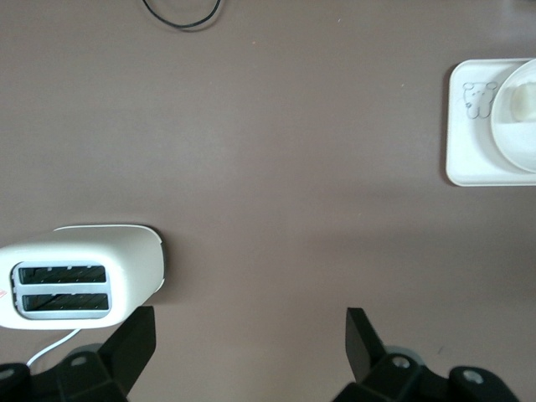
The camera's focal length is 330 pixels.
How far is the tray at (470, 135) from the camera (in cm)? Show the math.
Physical span ≈ 22.3 cm
Edges: (489, 60), (490, 185)
Span in pixels = √((490 - 489)² + (185 - 60)²) = 125 px
Distance from the camera = focal length · physical span / span in pixels = 330 · 22.3 / 125 = 58.9 cm
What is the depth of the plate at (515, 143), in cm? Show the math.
Physical span ≈ 15.9 cm
Edges: (513, 73), (513, 163)
Span in pixels = 163 - 73 = 90 px
Distance from the camera = focal length · physical span / span in pixels = 330 · 15.9 / 90 = 58.3 cm
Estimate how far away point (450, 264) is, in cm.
61.2
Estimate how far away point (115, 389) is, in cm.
8.4
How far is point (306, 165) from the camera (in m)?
0.598
